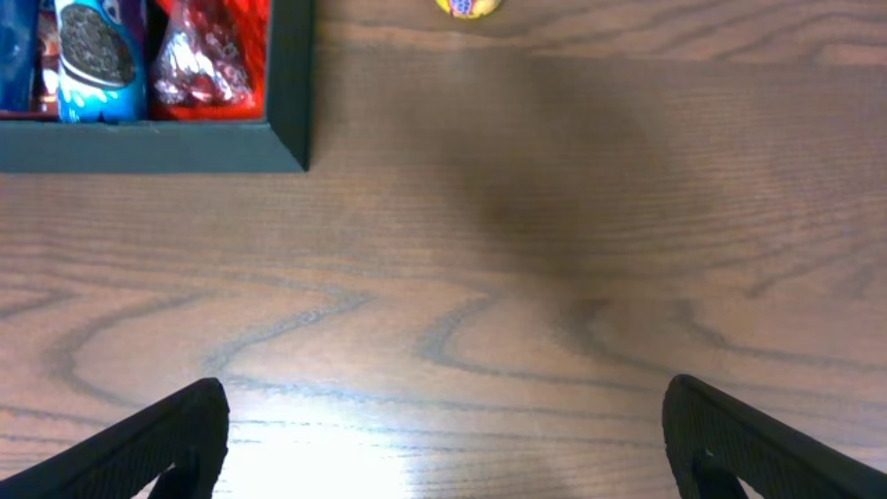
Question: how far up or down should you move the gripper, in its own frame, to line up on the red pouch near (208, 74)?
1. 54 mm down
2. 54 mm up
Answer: 2

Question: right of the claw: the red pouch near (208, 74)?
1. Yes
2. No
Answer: 2

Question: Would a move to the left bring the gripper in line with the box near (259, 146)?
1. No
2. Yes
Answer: 2

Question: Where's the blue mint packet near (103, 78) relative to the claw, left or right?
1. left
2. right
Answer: 1

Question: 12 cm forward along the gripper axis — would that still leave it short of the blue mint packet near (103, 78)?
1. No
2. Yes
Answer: 2

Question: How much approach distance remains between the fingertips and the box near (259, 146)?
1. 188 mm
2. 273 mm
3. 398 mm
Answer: 1

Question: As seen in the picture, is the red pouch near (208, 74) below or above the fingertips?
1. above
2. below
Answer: 1

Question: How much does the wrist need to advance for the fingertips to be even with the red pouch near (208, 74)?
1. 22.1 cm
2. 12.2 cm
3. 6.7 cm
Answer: 1

